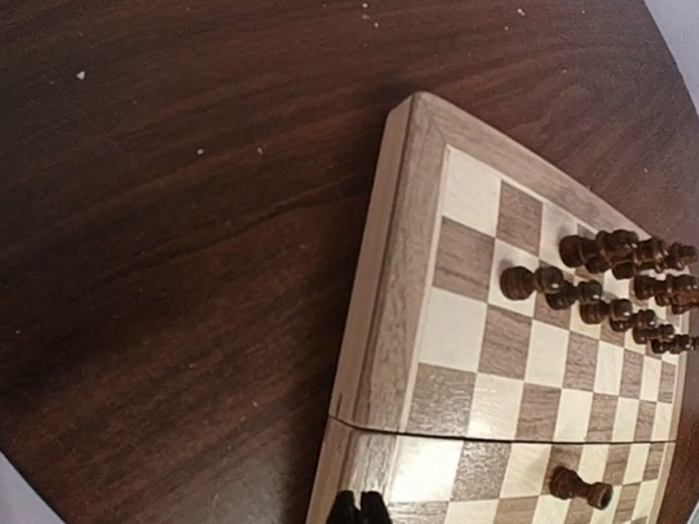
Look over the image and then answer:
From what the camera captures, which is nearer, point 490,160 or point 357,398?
point 357,398

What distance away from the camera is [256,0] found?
0.179 m

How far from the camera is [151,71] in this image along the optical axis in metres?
0.155

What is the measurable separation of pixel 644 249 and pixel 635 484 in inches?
6.70

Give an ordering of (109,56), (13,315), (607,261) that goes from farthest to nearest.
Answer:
(607,261) > (109,56) > (13,315)

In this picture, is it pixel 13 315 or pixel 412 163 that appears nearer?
pixel 13 315

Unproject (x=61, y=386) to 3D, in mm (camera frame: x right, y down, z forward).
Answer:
(-104, 43, 128)

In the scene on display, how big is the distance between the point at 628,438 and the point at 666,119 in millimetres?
332

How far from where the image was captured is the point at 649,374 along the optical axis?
0.239 meters

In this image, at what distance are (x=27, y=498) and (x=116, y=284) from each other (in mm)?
89

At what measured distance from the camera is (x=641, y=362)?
23.5cm

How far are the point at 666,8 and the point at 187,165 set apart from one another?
610 millimetres

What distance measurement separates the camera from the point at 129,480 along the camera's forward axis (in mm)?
133

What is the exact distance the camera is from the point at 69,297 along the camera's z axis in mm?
134

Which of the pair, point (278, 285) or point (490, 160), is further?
point (490, 160)

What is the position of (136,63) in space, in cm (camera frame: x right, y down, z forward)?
(-8.8, -8.3, 15.3)

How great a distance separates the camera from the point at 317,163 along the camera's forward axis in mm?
182

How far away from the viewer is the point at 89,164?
142mm

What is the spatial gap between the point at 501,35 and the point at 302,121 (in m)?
0.164

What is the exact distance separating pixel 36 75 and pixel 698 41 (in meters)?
0.672

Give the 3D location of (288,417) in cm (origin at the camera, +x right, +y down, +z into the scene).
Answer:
(-2.4, 6.1, 16.3)

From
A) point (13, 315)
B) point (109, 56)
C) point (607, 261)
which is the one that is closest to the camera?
point (13, 315)

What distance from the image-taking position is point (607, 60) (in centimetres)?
31.3
